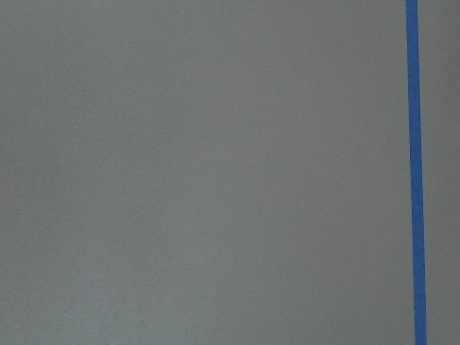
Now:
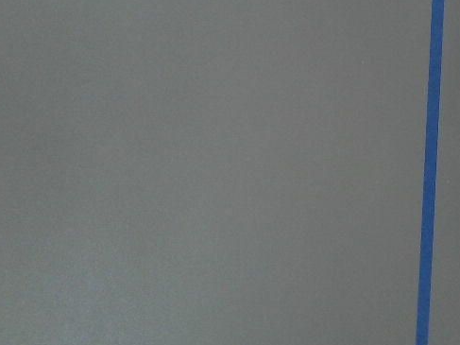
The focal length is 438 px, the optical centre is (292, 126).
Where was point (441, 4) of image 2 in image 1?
[415, 8]
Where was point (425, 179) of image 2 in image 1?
[412, 178]
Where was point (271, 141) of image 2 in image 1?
[260, 152]
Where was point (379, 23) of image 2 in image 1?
[356, 31]
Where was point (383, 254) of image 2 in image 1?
[376, 255]
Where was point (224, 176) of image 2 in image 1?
[217, 189]
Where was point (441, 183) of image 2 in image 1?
[428, 182]
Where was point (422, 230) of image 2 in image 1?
[413, 228]
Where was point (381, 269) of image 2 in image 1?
[376, 270]
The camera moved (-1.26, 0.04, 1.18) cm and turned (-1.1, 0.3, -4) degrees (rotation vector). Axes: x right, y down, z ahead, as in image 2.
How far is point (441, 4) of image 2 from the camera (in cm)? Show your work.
In image 1: (415, 8)
Lens distortion: small
With the camera's turn undone = (415, 8) rotated by (1.1, -0.3, 4) degrees = (421, 8)
Parallax in x = 421 - 441 = -20 px
Pixels from centre = 421 - 292 = 129 px
Depth = (focal length × move right - pixels from centre × move ahead) / parallax = (438 × (-1.26) - 129 × 1.18) / (-20) = (-551.88 - 152.22) / (-20) = -704.1 / (-20) = 35.2 cm
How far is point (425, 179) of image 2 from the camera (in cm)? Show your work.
In image 1: (412, 178)
Lens distortion: small
With the camera's turn undone = (412, 178) rotated by (1.1, -0.3, 4) degrees = (406, 178)
Parallax in x = 406 - 425 = -19 px
Pixels from centre = 406 - 292 = 114 px
Depth = (focal length × move right - pixels from centre × move ahead) / parallax = (438 × (-1.26) - 114 × 1.18) / (-19) = (-551.88 - 134.52) / (-19) = -686.4 / (-19) = 36.1 cm
